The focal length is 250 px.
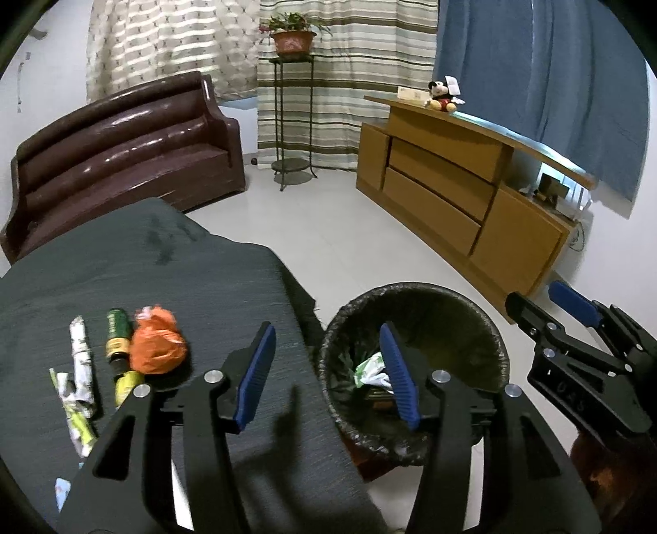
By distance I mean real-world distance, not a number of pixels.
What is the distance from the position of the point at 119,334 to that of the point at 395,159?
136.3 centimetres

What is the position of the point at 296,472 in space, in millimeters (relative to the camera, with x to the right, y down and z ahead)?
(-19, 115, 105)

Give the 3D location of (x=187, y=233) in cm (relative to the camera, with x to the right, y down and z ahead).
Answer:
(-22.0, -4.9, 34.6)

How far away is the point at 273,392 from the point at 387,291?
0.763 feet

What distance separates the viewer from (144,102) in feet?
3.978

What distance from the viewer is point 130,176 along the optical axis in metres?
1.173

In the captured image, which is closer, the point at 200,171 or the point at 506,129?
the point at 506,129

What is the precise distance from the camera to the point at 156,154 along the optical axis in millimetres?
1375

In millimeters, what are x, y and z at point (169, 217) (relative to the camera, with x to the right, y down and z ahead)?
(-266, -79, 354)

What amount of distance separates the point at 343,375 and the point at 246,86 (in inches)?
85.90

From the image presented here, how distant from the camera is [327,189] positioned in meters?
1.701

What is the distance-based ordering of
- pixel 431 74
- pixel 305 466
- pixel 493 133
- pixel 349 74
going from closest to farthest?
pixel 305 466 < pixel 493 133 < pixel 431 74 < pixel 349 74

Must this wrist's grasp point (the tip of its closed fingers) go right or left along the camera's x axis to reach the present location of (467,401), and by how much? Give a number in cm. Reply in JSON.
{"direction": "right", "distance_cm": 4.2}

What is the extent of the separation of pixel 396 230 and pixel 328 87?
3.951 feet

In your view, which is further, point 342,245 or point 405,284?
point 342,245

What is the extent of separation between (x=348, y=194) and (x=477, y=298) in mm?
1066

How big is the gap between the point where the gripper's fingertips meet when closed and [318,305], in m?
0.823

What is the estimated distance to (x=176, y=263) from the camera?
23.3cm

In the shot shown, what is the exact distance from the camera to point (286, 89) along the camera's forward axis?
1531 mm

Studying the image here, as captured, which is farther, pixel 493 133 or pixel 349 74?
pixel 349 74

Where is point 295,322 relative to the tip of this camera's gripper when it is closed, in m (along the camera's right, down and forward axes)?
(-0.026, 0.009, 0.058)

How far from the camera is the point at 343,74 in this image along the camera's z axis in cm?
146.2

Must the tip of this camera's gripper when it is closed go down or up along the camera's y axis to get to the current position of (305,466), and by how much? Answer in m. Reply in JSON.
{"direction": "down", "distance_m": 0.077}

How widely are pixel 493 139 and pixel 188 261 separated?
95.0 centimetres

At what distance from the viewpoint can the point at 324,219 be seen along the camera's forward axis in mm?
1401

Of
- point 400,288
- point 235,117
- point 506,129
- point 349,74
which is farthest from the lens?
point 235,117

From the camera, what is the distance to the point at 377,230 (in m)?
1.331
